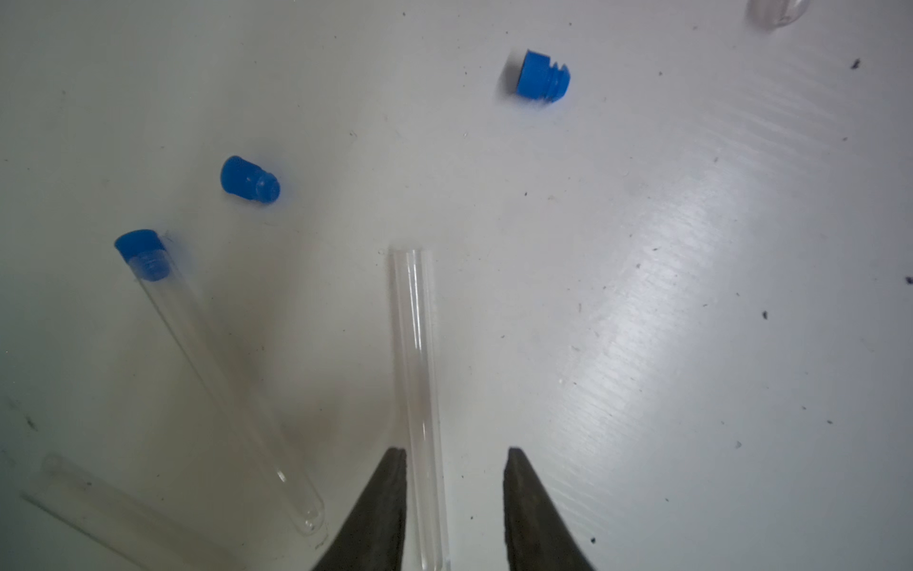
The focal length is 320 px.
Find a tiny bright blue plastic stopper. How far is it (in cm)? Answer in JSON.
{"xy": [140, 244], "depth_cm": 15.0}
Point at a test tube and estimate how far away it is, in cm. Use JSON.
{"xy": [220, 369], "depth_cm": 16.2}
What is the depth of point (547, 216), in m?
0.145
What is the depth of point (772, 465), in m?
0.142
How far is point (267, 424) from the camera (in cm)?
16.1
